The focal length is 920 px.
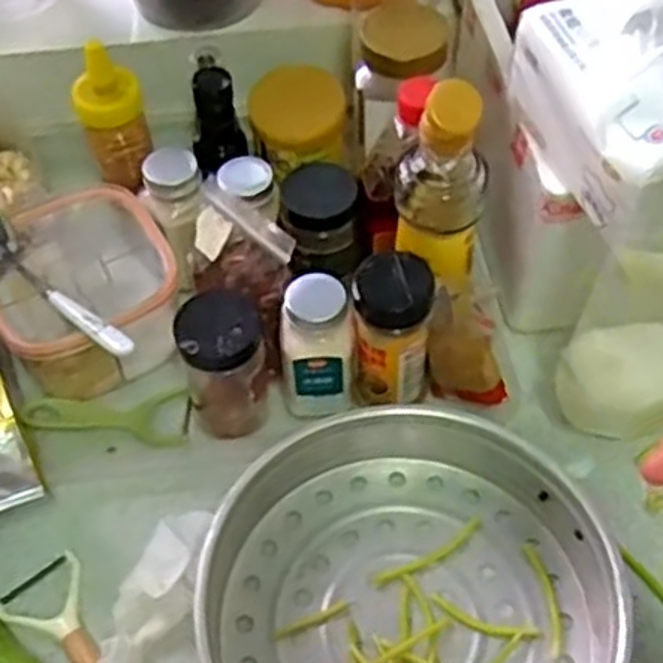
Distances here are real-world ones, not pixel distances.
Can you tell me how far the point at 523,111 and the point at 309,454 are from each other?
0.934 ft

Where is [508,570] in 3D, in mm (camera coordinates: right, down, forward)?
(120, 163, 627)

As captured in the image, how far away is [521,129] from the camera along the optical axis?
65.2cm

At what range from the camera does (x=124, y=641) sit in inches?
22.86

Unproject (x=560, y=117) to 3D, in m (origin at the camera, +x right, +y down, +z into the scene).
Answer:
(0.146, -0.137, 0.595)

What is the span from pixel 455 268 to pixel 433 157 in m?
0.10

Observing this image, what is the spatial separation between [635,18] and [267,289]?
294 mm

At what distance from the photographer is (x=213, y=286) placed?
67.1 cm

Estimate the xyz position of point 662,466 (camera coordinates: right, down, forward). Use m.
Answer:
(0.119, 0.049, 0.334)

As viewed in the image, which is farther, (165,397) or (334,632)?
(165,397)

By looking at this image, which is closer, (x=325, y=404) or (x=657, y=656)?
(x=657, y=656)

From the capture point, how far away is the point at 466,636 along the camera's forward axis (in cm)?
59.6

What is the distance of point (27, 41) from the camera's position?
835mm

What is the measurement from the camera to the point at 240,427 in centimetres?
68.6

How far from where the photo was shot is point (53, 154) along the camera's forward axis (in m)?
0.85

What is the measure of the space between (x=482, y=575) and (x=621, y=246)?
0.781ft

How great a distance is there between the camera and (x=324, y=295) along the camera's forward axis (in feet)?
2.05

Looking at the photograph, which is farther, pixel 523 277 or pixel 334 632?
pixel 523 277

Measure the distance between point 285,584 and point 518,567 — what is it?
0.16 metres

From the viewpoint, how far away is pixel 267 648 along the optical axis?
59.7 centimetres

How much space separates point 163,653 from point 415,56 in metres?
0.45
